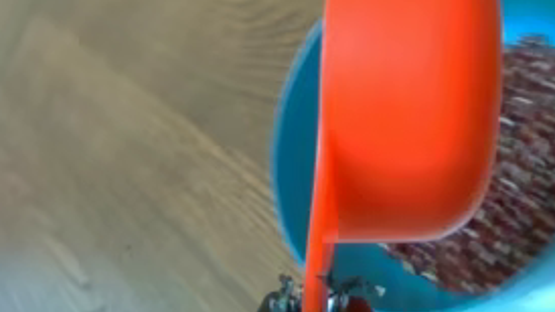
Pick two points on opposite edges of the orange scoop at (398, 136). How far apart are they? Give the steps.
Physical span ≈ 2.9 cm
Edge pixels: (318, 131), (492, 144)
Span in pixels = sqrt((492 - 318)^2 + (144 - 131)^2) = 174 px
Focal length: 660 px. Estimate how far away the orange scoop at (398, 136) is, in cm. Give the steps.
Depth = focal length * physical span / span in pixels = 660 * 2.9 / 174 = 11.0 cm
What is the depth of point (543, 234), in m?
0.263
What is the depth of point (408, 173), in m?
0.104
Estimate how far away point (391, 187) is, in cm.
10.5
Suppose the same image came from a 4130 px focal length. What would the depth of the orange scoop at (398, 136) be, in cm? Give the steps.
Depth = focal length * physical span / span in pixels = 4130 * 2.9 / 174 = 68.8 cm
